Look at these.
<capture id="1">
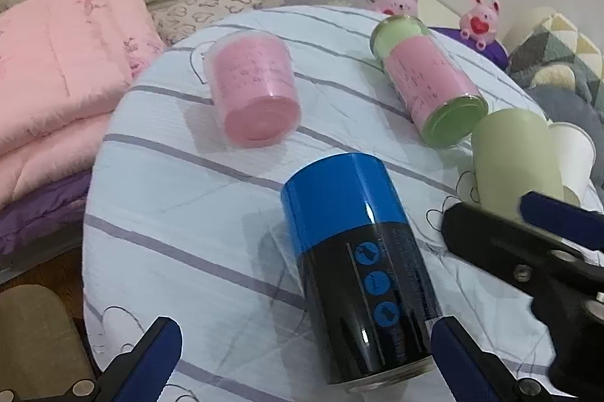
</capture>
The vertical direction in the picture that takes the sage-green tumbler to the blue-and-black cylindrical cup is down.
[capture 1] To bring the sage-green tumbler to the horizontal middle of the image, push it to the left.
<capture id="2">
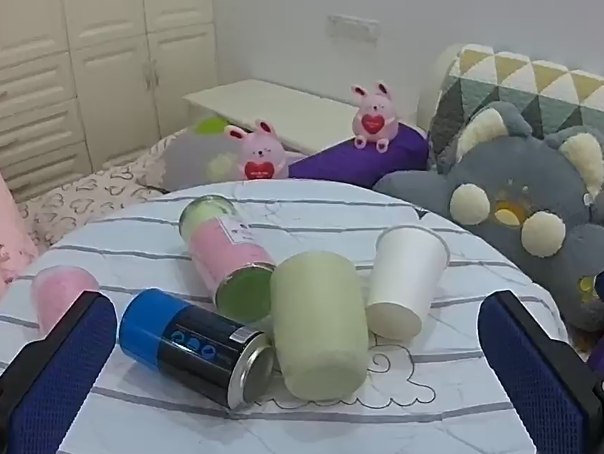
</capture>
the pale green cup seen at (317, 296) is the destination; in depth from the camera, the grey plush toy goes closer
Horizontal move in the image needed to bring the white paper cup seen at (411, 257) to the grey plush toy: right.
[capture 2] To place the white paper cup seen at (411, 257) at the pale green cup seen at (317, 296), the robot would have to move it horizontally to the left in the image.
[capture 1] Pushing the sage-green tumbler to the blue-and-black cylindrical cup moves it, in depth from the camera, closer
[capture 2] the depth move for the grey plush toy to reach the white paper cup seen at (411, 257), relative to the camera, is closer
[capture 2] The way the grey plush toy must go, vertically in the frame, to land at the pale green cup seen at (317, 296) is down.
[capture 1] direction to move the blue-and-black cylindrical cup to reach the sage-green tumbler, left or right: right
